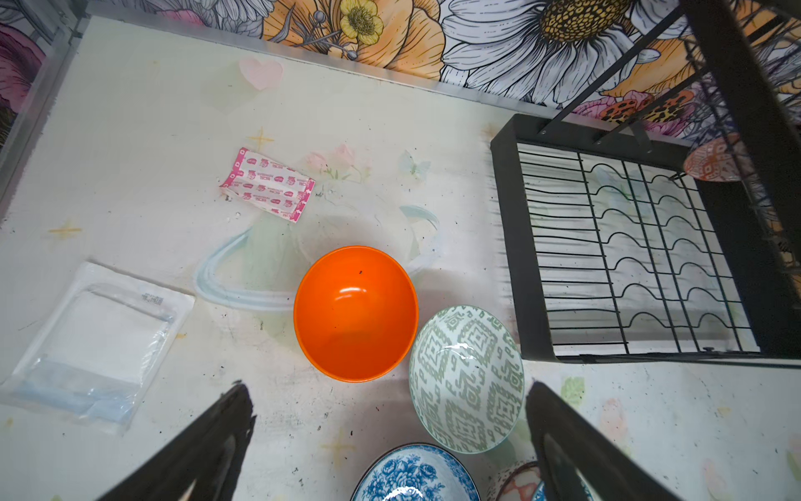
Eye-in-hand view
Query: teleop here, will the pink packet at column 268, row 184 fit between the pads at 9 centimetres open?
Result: Yes.
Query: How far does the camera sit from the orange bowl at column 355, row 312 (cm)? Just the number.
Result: 30.3
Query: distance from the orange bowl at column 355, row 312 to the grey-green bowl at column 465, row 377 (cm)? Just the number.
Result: 14.1
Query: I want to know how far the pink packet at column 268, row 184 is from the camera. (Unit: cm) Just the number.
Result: 32.4
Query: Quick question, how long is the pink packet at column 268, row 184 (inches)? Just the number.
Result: 3.5
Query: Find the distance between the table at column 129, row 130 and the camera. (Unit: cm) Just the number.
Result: 30.4
